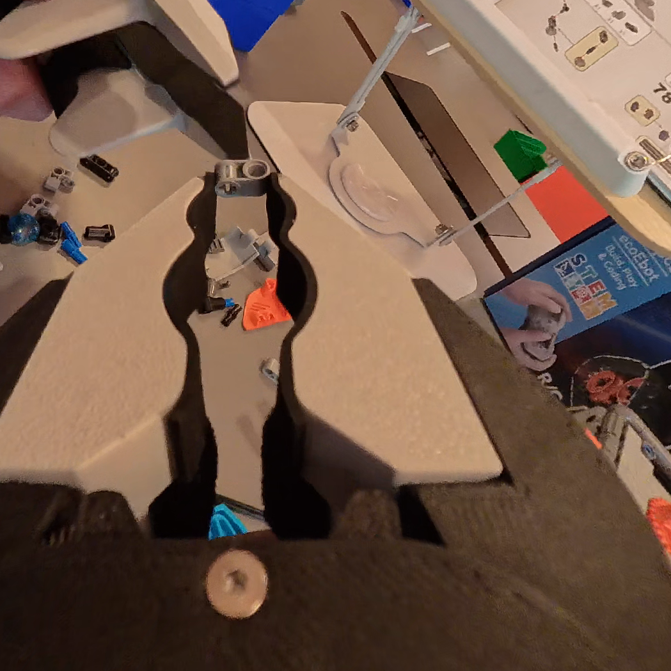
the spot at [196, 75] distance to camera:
0.17 m
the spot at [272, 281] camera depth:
0.33 m
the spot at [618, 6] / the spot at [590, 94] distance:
0.06 m
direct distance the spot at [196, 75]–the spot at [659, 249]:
0.28 m
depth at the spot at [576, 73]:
0.31 m
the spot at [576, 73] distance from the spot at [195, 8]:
0.27 m
